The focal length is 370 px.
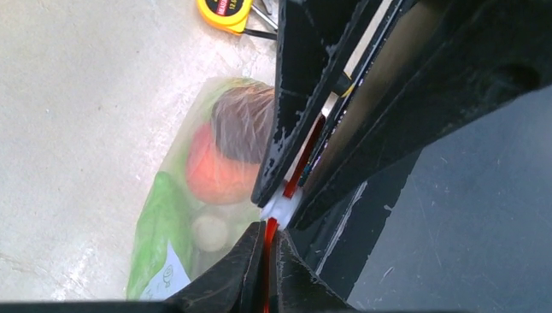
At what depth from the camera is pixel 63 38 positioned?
36.0 cm

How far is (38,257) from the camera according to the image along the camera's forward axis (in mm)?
337

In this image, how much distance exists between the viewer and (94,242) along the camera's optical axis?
351 mm

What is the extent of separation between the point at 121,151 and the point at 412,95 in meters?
0.344

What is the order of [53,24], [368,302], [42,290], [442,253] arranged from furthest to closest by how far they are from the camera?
[442,253], [368,302], [53,24], [42,290]

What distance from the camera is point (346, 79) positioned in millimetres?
408

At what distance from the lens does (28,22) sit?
35.3 cm

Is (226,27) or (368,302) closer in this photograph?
(226,27)

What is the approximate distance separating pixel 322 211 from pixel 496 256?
1.546 feet

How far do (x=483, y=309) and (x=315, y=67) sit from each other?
510 millimetres

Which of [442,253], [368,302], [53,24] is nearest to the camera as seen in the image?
[53,24]

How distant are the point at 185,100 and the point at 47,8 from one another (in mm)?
151

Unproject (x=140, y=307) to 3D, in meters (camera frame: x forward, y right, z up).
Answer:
(0.033, -0.012, -0.013)

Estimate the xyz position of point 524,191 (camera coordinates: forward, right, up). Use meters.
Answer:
(0.494, 0.344, -0.049)

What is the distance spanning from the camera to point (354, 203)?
0.422m

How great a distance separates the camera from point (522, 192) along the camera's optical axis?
493 millimetres

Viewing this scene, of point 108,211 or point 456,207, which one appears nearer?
point 108,211

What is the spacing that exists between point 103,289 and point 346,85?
32.2 cm

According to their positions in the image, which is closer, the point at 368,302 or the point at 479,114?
the point at 479,114

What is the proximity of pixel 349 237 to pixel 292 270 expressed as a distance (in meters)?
0.338

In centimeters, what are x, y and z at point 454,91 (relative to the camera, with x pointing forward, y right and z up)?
(6.5, 3.2, 1.2)

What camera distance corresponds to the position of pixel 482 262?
464mm

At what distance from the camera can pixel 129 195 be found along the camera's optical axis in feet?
1.193
